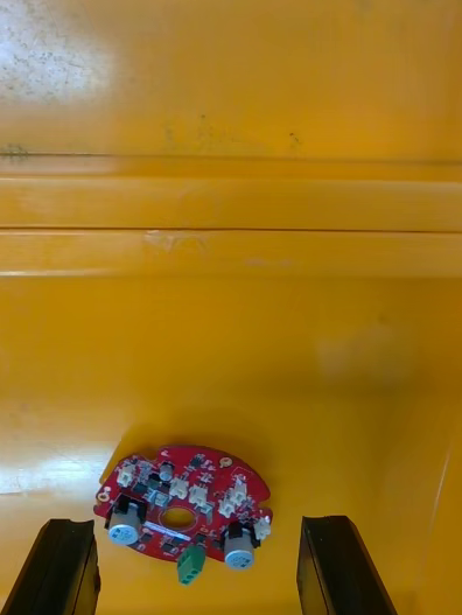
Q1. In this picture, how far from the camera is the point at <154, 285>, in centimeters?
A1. 20.9 cm

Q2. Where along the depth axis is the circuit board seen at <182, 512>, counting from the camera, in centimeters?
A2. 24.6 cm

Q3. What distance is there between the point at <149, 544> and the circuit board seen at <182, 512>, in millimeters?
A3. 31 mm

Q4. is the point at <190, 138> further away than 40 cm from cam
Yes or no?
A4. No

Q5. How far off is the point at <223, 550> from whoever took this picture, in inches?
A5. 10.0 in

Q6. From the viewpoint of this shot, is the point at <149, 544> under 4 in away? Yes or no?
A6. No

